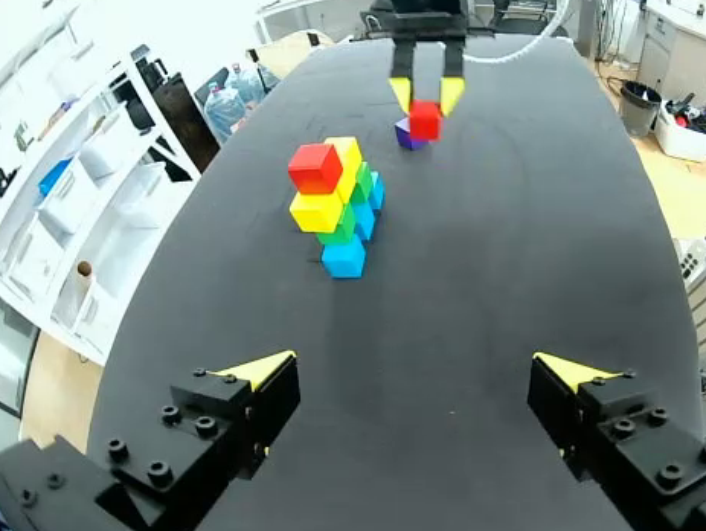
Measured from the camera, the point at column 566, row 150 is 0.322 metres away.
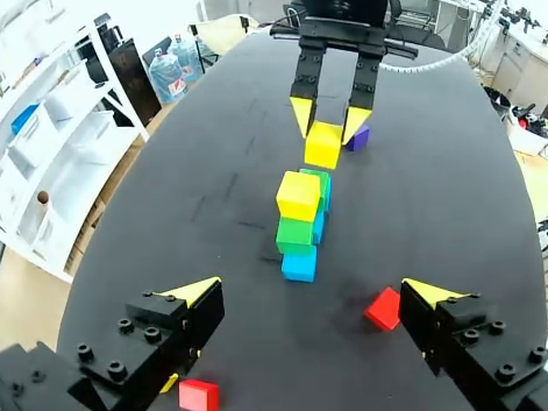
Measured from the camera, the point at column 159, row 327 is 0.068 metres away.
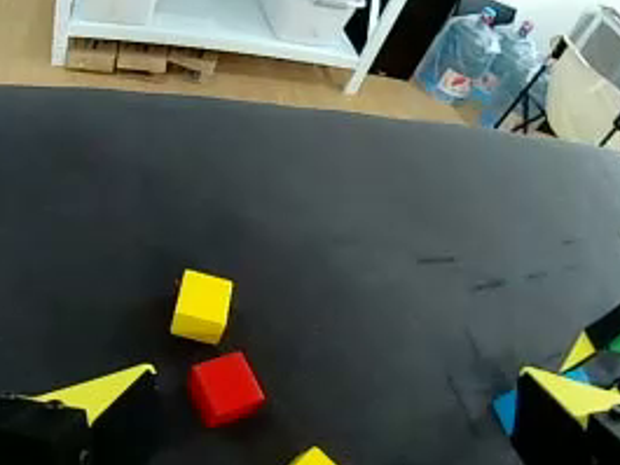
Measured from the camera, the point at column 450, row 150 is 0.530 metres away.
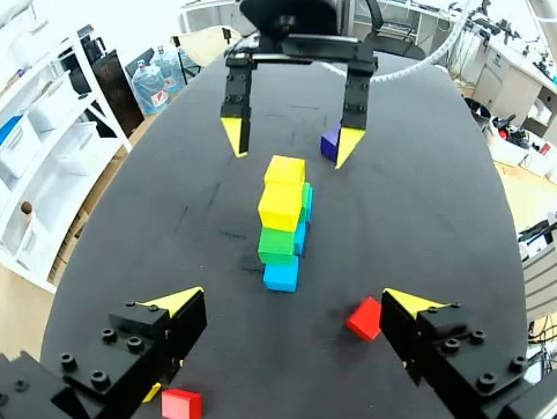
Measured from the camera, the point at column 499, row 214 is 0.263 metres away.
